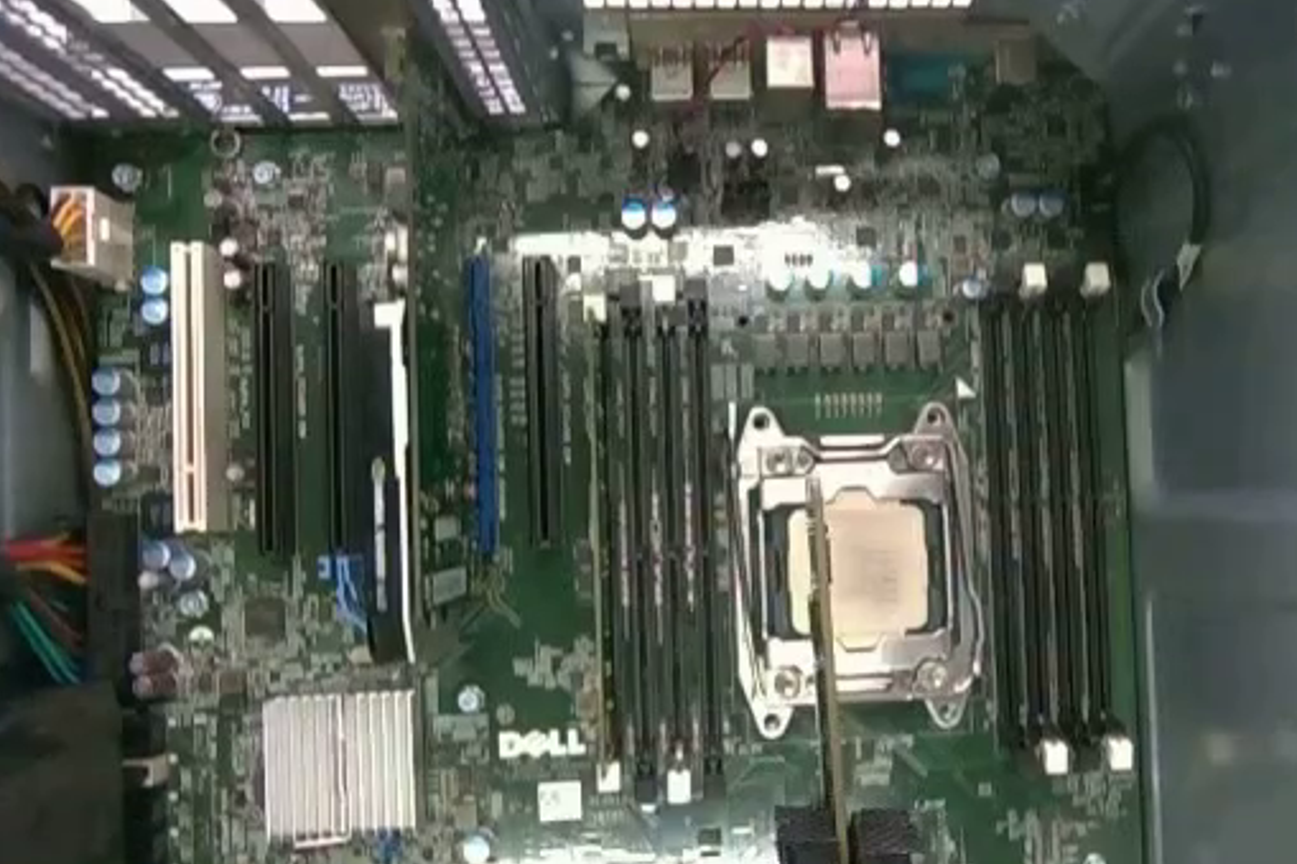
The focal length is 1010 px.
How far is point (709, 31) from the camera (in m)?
0.296
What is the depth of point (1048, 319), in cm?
32.5
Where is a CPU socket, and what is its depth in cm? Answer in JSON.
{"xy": [905, 612], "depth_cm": 31.4}
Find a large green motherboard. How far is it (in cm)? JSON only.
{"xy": [691, 307], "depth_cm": 31.0}
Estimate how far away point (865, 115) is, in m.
0.303
